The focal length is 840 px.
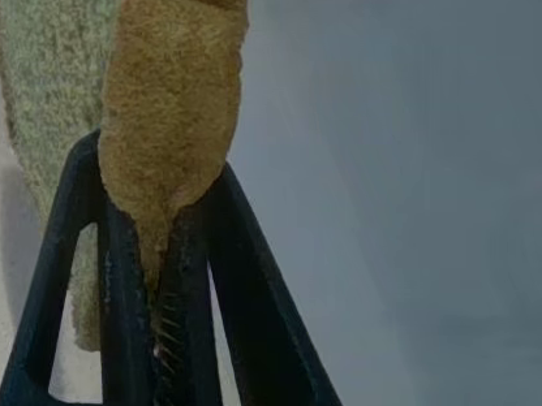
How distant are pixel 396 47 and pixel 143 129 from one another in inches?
19.53

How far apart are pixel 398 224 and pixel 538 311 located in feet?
0.330

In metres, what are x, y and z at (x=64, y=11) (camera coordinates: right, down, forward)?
(-0.033, -0.031, 0.134)

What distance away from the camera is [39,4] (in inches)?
5.67

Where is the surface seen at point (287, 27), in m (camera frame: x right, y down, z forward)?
(0.009, -0.126, 0.626)

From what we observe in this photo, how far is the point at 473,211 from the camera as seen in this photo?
21.69 inches

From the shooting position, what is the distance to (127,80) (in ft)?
0.285

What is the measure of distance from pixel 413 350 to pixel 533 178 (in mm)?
143

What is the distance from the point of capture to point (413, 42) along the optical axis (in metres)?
0.561

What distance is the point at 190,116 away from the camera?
89 mm

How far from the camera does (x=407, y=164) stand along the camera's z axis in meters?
0.577

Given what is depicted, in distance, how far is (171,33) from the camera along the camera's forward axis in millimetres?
83

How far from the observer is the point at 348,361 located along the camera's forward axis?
0.632m

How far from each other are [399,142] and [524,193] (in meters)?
0.085

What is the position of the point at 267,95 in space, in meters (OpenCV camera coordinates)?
(-0.005, -0.081, 0.650)

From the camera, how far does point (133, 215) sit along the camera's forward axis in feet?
0.318
